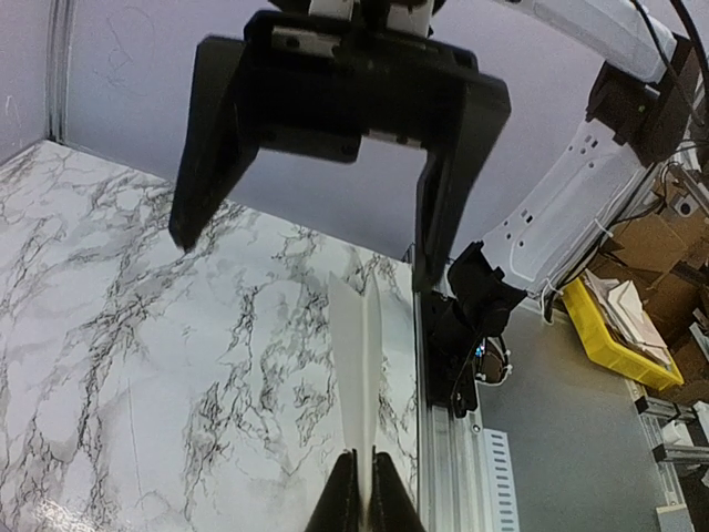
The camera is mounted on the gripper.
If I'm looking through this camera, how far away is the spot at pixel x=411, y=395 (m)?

About 0.409 m

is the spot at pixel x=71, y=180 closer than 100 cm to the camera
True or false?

True

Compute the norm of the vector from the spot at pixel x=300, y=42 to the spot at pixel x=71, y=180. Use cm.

About 51.5 cm

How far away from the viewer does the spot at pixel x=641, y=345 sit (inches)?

About 22.8 in

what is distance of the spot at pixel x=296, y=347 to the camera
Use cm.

About 39.9 cm

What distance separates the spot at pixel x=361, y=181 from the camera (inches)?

About 22.5 in

